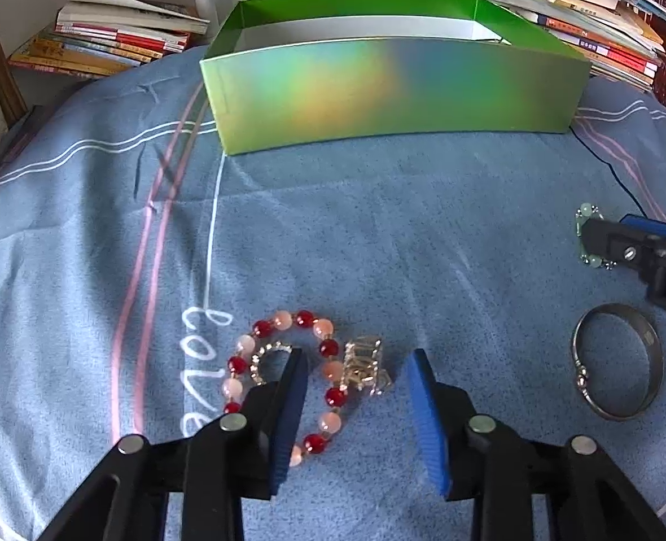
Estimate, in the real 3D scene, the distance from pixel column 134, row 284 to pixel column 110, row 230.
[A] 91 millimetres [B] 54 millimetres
B
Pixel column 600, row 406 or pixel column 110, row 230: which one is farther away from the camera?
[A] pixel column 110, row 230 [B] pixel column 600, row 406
A
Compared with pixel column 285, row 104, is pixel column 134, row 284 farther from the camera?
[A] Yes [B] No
B
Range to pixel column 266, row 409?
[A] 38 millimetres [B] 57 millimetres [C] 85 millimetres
C
